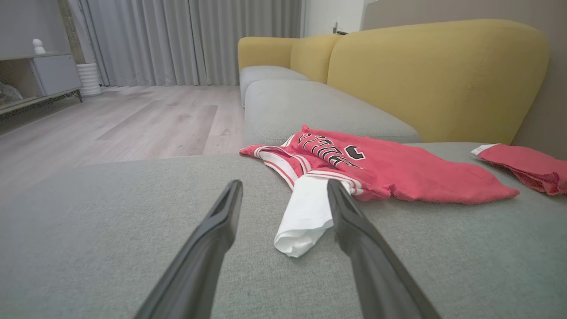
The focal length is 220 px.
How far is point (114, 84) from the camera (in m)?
3.01
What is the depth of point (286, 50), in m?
2.48
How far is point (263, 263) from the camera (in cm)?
19.7
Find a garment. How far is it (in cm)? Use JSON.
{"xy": [512, 156], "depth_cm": 36.3}
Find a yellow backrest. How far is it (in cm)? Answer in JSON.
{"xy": [452, 74], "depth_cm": 64.6}
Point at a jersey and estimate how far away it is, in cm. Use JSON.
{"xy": [386, 169], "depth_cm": 31.4}
